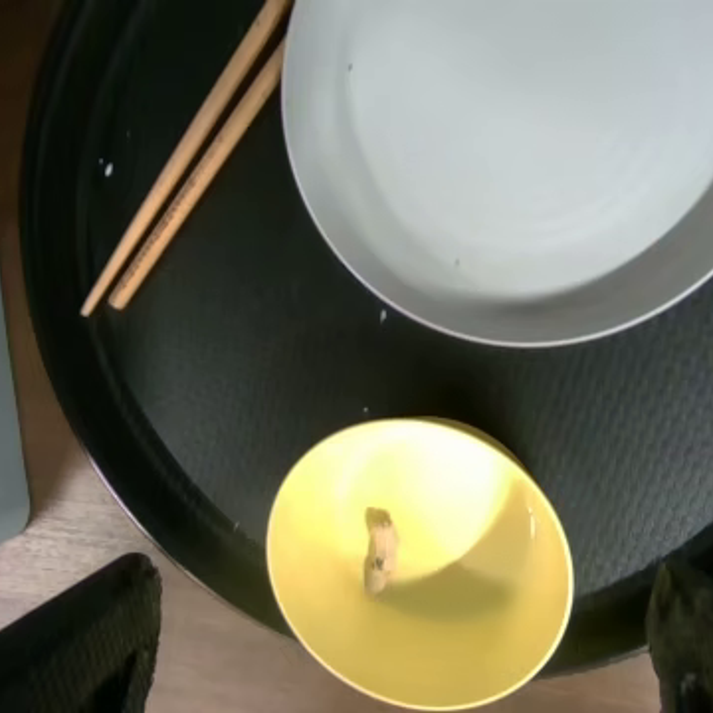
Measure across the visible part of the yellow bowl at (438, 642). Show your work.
Actual span ~ 11.5 cm
Opposite edges: (268, 565), (571, 565)
Span in the image = 571 - 268 = 303 px
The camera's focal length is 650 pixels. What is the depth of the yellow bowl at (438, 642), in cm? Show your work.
Depth = focal length * actual span / span in the image = 650 * 11.5 / 303 = 24.7 cm
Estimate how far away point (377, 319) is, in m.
0.280
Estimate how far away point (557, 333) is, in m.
0.248
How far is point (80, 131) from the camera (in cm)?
29.1
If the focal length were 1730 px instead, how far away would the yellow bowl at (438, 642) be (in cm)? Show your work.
Depth = focal length * actual span / span in the image = 1730 * 11.5 / 303 = 65.7 cm
